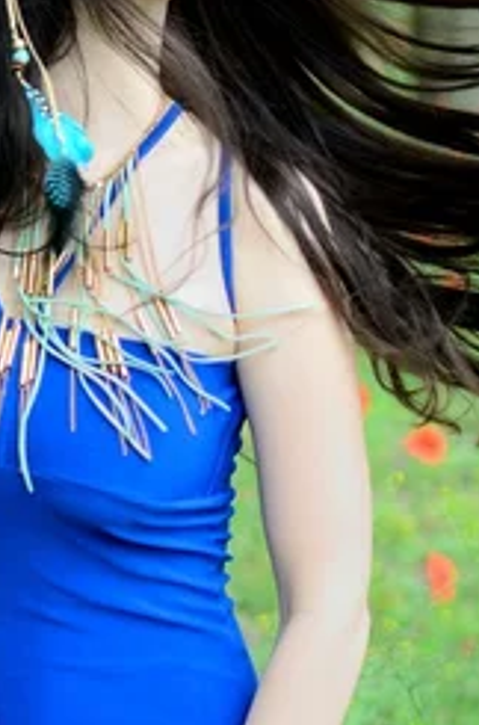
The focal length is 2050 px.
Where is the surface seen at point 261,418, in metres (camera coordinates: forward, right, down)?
(1.86, 0.02, 0.05)

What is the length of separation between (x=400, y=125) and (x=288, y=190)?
0.33 meters

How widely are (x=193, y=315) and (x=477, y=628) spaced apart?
2.64m

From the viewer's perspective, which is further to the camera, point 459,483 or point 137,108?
point 459,483

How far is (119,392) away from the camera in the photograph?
1828 mm

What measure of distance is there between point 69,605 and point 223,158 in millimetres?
452

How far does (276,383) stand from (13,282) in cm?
26

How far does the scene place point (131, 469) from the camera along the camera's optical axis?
1.81m

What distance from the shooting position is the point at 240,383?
1.88 m

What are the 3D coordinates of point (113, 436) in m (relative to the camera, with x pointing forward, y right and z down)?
(1.81, -0.11, 0.07)

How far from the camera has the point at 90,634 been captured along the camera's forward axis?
1.80 metres

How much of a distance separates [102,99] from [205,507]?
1.36 feet

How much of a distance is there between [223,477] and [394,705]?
203cm

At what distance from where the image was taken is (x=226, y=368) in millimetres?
1876

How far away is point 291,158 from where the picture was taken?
2090 mm

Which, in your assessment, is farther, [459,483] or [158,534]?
[459,483]

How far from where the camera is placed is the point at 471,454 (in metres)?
6.00

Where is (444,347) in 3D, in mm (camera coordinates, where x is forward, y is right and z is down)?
(2119, 212, -15)

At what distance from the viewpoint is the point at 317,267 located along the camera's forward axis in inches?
75.4

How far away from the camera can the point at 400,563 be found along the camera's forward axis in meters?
5.09
